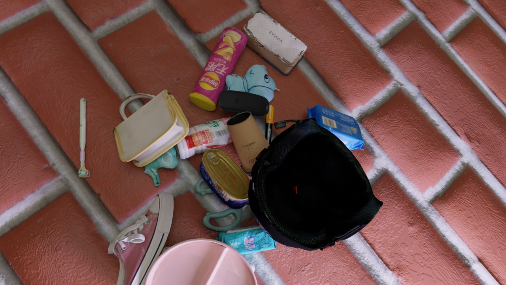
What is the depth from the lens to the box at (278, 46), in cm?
96.4
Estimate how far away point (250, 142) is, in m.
0.791
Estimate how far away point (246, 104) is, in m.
0.845
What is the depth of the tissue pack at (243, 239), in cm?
80.0
